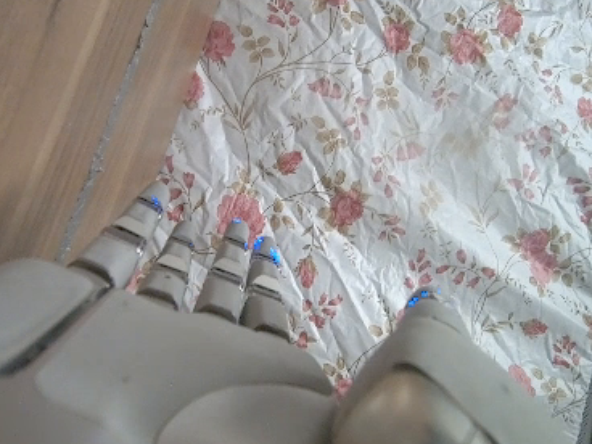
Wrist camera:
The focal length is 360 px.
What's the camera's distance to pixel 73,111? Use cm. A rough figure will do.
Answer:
~20 cm
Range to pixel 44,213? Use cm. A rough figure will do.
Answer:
~21 cm
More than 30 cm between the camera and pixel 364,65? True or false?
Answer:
true
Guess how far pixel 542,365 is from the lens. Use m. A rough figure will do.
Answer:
~0.67 m
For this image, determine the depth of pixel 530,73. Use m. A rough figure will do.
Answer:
~0.68 m
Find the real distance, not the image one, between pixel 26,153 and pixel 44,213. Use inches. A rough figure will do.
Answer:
~2 in
